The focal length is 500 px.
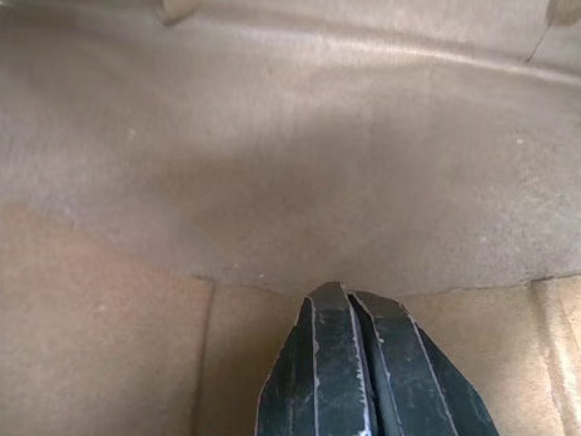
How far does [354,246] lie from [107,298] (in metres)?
0.05

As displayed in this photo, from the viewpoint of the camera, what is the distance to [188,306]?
0.10m

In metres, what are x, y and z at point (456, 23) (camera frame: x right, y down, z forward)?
(0.049, -0.057, 0.146)

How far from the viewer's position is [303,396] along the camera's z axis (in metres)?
0.06

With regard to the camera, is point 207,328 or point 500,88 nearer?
point 207,328

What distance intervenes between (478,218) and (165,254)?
75 mm

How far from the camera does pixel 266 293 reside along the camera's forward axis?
4.13 inches

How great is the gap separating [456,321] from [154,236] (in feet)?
0.22

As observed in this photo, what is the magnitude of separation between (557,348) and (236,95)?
0.325 ft

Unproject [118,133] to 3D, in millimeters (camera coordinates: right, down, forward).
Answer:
(-41, -20, 120)

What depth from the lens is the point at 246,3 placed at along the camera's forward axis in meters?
0.14

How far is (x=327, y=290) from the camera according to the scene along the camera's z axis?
0.08 meters

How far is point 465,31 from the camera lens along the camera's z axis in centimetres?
14.8

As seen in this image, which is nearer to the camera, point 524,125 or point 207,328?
point 207,328

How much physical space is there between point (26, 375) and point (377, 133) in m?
0.10

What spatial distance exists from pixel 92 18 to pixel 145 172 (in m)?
0.05

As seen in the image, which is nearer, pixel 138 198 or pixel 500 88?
pixel 138 198

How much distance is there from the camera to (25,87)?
12.1 cm

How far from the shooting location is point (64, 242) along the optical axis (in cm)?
10.1

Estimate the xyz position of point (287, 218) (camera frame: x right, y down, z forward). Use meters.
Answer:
(-0.001, 0.000, 0.116)

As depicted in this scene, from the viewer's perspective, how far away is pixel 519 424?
9.1 cm
